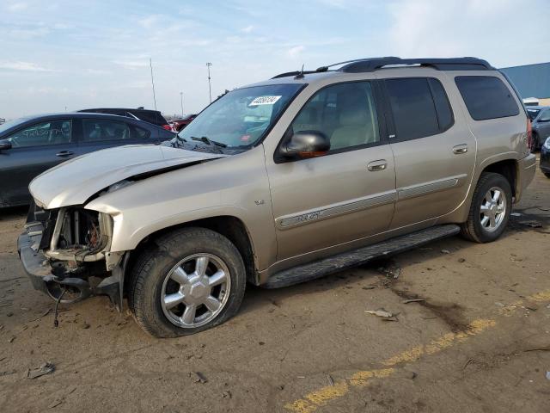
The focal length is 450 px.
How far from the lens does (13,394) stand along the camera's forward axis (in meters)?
2.56

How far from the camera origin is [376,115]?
392 cm

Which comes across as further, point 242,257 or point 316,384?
point 242,257

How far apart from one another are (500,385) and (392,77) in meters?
2.70

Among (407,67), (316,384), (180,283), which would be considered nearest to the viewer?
(316,384)

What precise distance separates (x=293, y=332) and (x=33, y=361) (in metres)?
1.72

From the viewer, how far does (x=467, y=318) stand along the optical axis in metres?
3.37

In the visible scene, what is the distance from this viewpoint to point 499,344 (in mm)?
2994

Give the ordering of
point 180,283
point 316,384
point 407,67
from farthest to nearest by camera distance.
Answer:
point 407,67
point 180,283
point 316,384

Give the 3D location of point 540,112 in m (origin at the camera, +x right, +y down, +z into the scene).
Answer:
(7.95, -2.81, 13.40)

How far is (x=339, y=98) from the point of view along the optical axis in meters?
3.80

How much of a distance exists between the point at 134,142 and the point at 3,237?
246 centimetres

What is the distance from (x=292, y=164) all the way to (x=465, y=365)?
1.77m

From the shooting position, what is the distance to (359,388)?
8.43 ft

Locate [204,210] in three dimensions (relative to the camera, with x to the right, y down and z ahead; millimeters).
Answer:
(-477, 26, 3014)

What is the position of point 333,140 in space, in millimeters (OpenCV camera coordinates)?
(473, -537, 3658)

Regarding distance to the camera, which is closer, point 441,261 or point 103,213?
point 103,213

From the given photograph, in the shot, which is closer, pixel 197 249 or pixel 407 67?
pixel 197 249

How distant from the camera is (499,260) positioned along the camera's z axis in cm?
455

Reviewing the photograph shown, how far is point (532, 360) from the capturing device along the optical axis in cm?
281

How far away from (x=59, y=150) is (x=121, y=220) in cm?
451

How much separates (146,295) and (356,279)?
199 centimetres

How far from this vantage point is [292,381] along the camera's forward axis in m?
2.64
